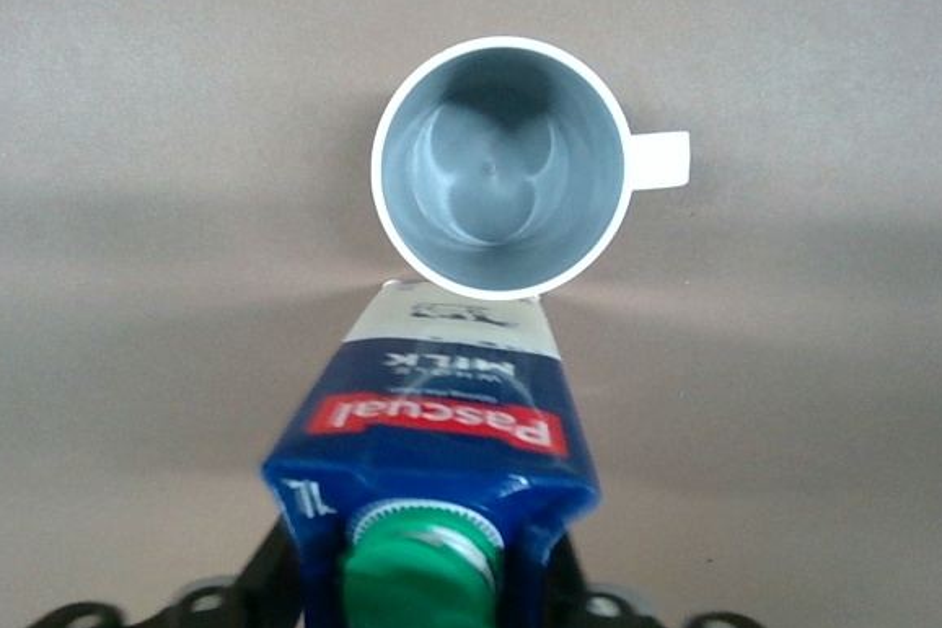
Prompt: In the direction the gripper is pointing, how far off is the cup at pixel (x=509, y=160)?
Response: 0.136 metres

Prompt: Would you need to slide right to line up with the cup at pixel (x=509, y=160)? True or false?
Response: True

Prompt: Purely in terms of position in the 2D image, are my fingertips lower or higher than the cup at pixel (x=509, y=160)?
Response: Lower

